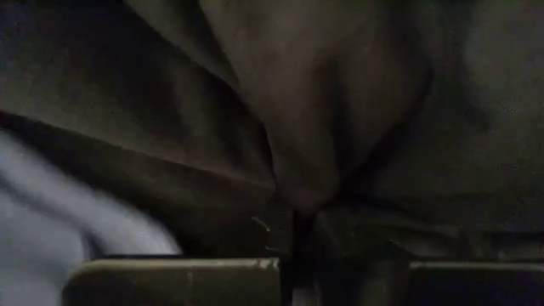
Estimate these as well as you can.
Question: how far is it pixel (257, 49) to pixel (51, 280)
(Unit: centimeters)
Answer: 12.0

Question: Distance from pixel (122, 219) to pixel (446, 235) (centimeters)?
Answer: 13.3

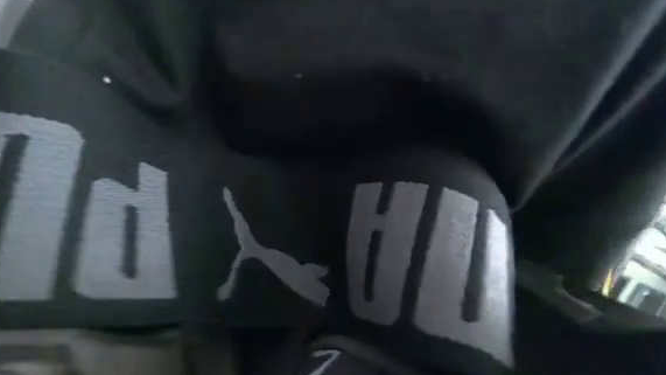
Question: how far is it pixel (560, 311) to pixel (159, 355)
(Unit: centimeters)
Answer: 6.3

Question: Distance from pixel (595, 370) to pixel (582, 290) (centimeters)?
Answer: 1.7

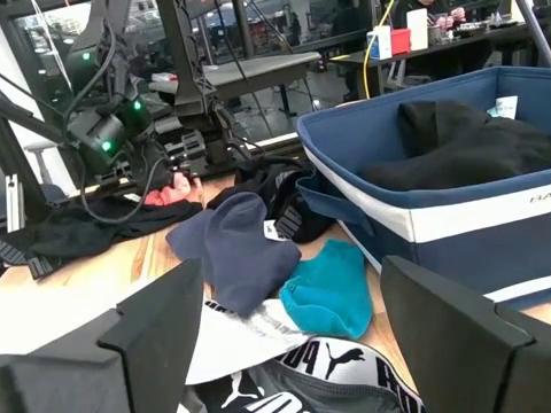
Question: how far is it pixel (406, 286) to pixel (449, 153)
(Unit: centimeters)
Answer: 29.1

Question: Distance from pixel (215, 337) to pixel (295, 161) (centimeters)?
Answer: 32.5

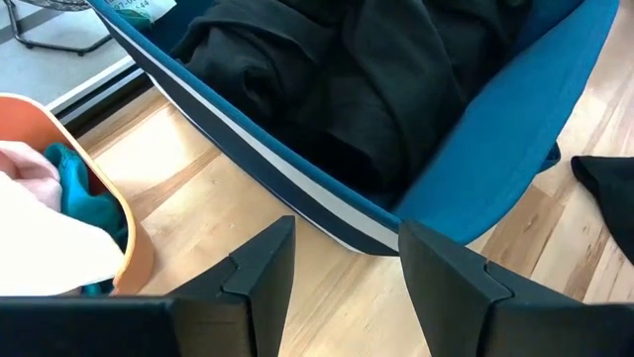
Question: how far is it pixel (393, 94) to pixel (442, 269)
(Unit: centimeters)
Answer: 17.3

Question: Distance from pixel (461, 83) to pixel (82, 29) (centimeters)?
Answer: 163.6

